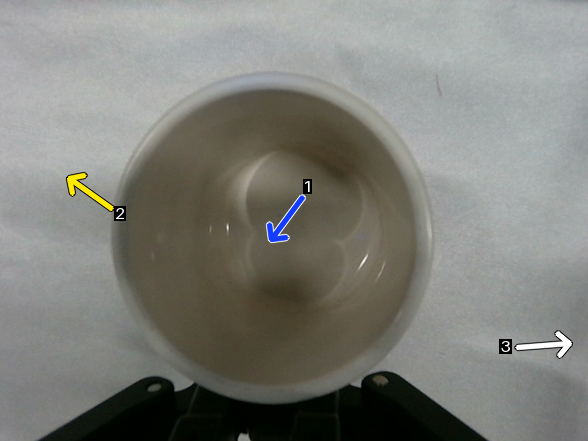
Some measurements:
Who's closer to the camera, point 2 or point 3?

point 3

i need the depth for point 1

17.0 centimeters

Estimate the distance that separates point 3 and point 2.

27.7 centimeters

